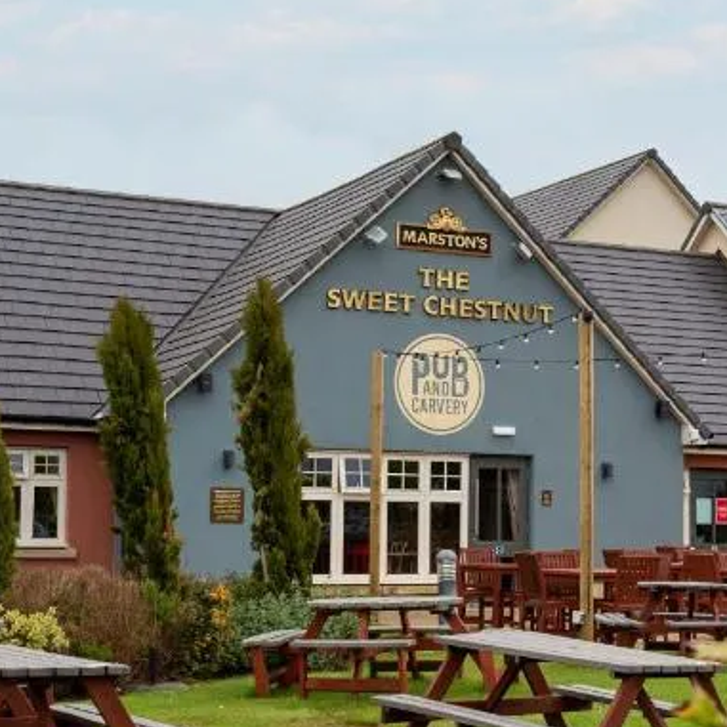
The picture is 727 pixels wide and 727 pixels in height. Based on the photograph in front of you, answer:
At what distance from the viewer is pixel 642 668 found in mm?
7318

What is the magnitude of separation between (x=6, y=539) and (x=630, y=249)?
53.8 feet

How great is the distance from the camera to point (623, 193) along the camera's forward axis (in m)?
33.4

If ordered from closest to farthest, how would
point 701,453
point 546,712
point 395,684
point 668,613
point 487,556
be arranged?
point 546,712
point 395,684
point 668,613
point 487,556
point 701,453

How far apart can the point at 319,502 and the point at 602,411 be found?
468 cm

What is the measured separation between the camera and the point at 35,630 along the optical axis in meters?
13.6

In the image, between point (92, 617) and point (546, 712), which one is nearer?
point (546, 712)

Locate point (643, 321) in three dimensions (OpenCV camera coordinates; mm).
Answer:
(4736, -711, 27107)

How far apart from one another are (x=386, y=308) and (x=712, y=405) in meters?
6.20

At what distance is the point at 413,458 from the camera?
2266cm

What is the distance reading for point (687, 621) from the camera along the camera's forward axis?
50.3 feet

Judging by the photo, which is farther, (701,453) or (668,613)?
(701,453)

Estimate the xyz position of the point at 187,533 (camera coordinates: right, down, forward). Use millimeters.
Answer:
(-2290, 2218, 21092)

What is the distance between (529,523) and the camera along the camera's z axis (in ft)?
76.3

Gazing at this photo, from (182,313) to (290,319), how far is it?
244 cm

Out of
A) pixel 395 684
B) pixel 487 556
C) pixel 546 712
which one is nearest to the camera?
pixel 546 712

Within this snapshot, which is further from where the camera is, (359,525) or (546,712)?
(359,525)

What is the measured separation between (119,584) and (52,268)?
9.66 metres

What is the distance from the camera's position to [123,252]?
24.5 metres

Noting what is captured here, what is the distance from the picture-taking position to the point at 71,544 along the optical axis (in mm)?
21197

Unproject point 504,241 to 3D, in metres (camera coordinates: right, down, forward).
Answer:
(2.06, -1.78, 23.50)

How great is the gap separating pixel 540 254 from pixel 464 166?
5.80 feet

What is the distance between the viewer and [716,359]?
26.9m
